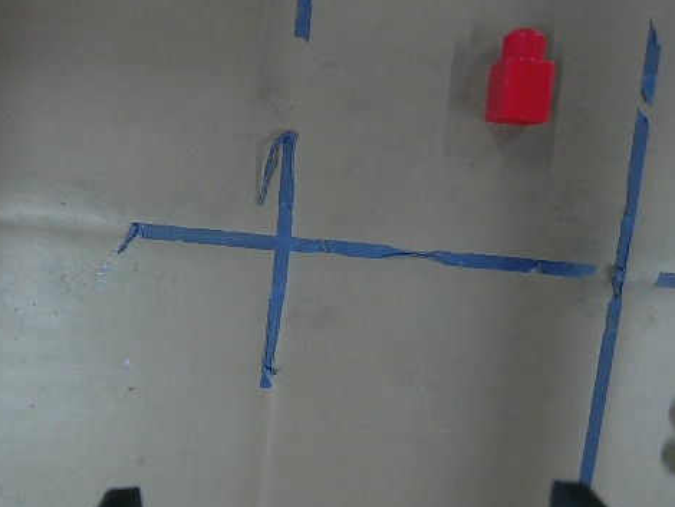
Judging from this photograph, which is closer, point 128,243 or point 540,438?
point 128,243

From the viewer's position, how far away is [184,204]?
44.0cm

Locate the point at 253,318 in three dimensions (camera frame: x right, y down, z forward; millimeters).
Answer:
(-58, 44, 455)

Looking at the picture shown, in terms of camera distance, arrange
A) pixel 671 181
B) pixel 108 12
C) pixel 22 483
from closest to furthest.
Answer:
pixel 108 12 → pixel 22 483 → pixel 671 181

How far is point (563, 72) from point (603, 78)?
0.028 metres

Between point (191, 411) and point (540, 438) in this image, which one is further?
point (540, 438)

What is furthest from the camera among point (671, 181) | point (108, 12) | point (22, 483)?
point (671, 181)

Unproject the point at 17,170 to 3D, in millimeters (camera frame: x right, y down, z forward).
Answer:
(-209, -55, 425)

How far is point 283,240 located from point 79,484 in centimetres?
22.3

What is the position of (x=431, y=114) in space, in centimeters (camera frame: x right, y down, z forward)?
(6.3, -9.3, 45.3)

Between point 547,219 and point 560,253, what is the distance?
26 millimetres

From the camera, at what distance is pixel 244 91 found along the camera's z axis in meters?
0.436

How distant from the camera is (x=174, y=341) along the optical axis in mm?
451

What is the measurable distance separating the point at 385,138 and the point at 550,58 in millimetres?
123

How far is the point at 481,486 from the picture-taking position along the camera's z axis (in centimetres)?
49.0

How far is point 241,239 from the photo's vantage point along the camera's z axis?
17.64 inches

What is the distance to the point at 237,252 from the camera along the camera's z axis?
0.449 meters

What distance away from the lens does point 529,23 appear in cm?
45.4

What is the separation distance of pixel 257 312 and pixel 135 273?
0.086 metres

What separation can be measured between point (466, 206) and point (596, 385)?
163 millimetres

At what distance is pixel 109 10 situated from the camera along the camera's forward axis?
420 mm

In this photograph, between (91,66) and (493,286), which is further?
(493,286)

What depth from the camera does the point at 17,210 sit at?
428 millimetres
